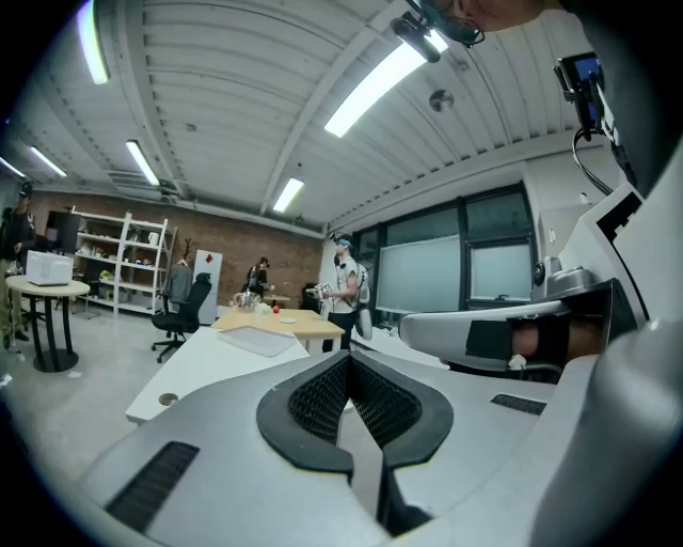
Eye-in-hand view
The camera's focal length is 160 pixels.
Give me the depth of the tray @ (256, 340). Reply in plain English.
Answer: In camera coordinates, the tray @ (256, 340) has a depth of 0.78 m.
Say whether the point at (469, 249) is located less than 0.77 m from the camera that shot this.
Answer: no
Give me the difference in range between the point at (276, 232) and the point at (440, 300), the first being farther. Reply in plain English.
Answer: The depth of the point at (276, 232) exceeds that of the point at (440, 300) by 1.89 m.
